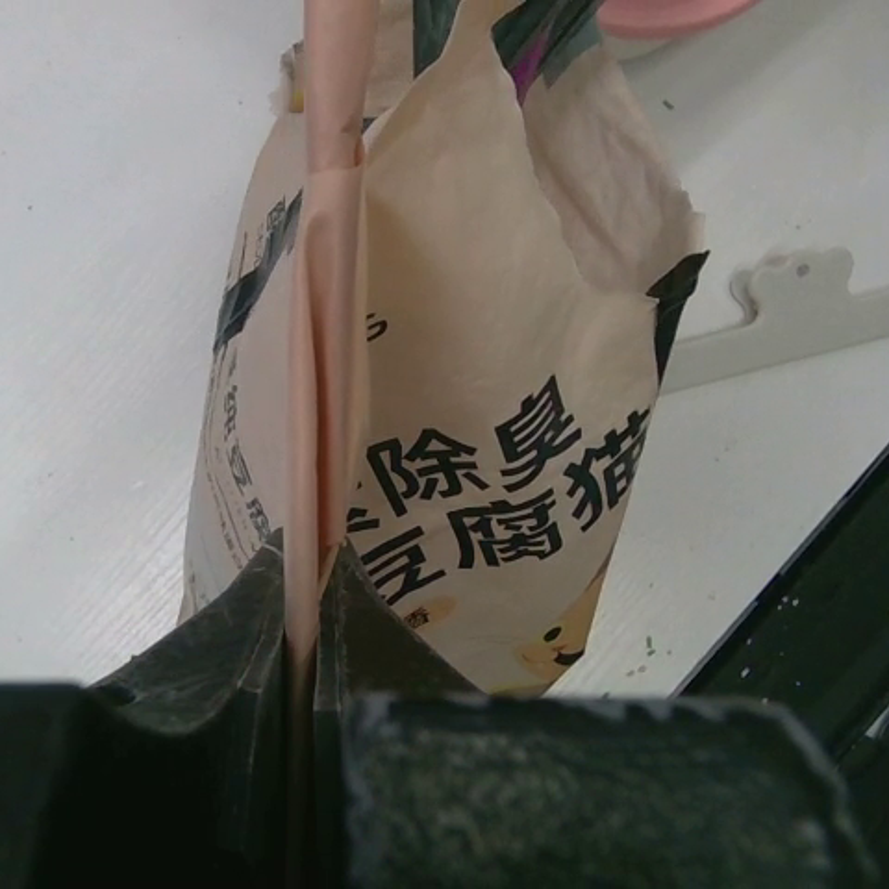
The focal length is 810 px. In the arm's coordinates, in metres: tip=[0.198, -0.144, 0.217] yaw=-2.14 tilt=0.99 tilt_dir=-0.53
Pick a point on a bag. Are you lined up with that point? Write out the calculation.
Bag: pixel (493, 260)
Going straight down, the gripper lands at: (364, 540)
Offset right in the picture ~ 0.033 m
Offset up in the picture ~ 0.051 m
Picture right, in the arm's axes = (cos(yaw), sin(yaw)) = (cos(-2.14), sin(-2.14)) = (-0.539, -0.842)
Picture up, in the arm's axes = (-sin(yaw), cos(yaw)) = (0.842, -0.539)
Move = offset right * picture right + offset up * picture up = 0.033 * (-0.539, -0.842) + 0.051 * (0.842, -0.539) = (0.025, -0.055) m
Goal = tip + move = (0.198, -0.144) + (0.025, -0.055) = (0.223, -0.199) m
Distance to move = sqrt(0.025**2 + (-0.055)**2) = 0.060 m
Lined up (within 0.02 m)? 0.060 >= 0.02, so no
